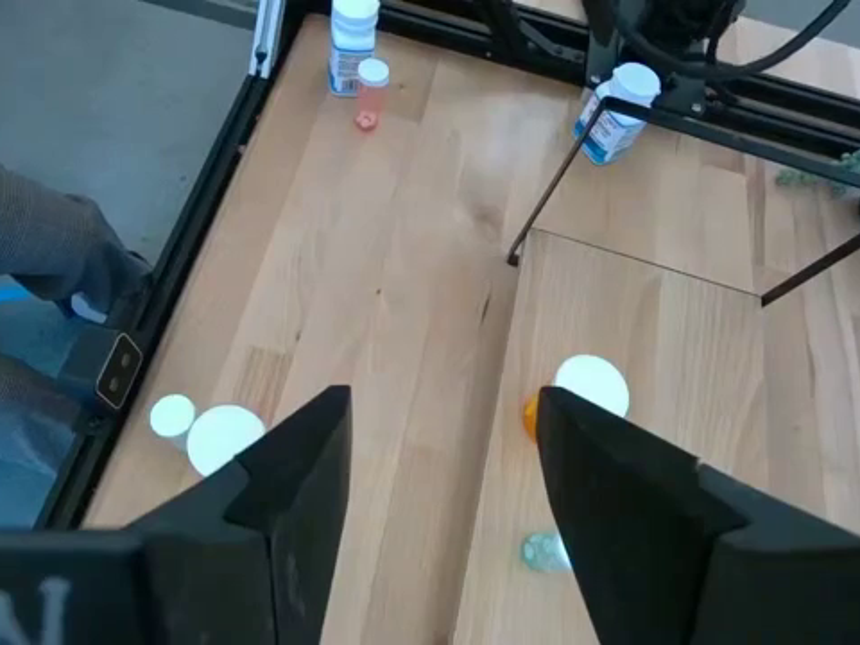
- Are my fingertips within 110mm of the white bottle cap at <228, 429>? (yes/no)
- no
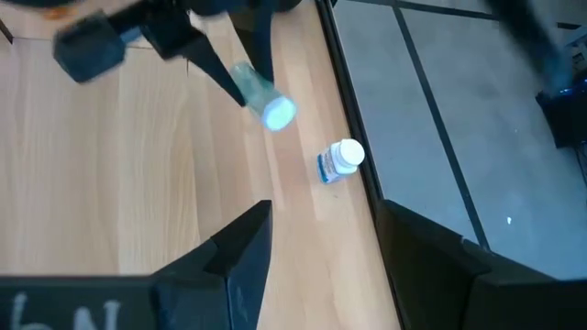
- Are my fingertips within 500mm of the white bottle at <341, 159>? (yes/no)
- yes
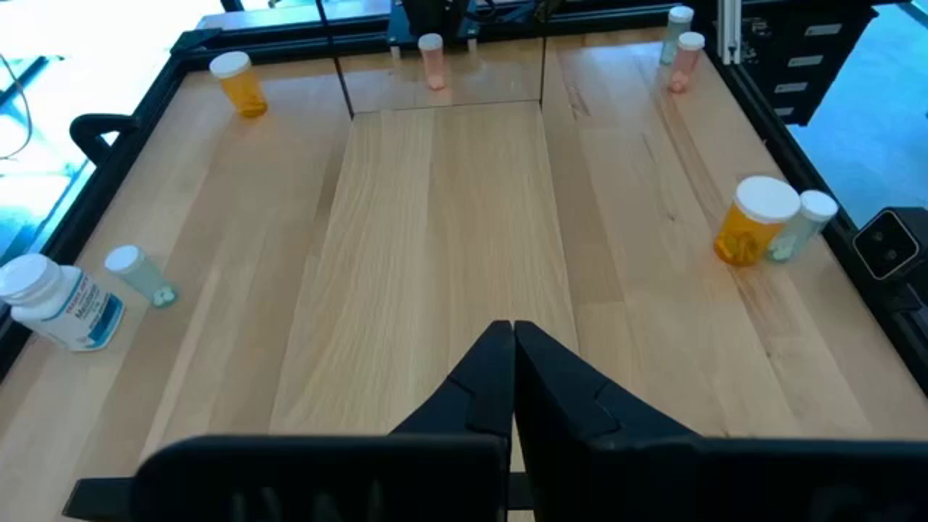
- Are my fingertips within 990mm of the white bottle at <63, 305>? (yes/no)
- yes
